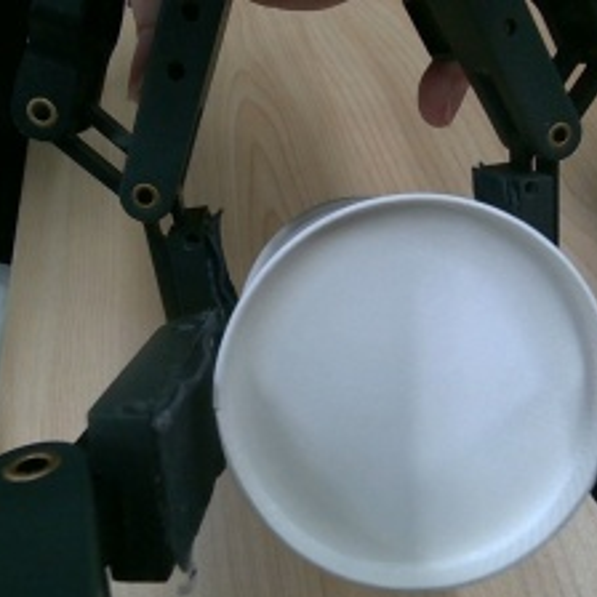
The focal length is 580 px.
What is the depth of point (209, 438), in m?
0.083
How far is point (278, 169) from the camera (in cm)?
28.1
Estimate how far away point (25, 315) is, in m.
0.257
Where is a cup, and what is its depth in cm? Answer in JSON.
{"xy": [417, 387], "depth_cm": 8.2}
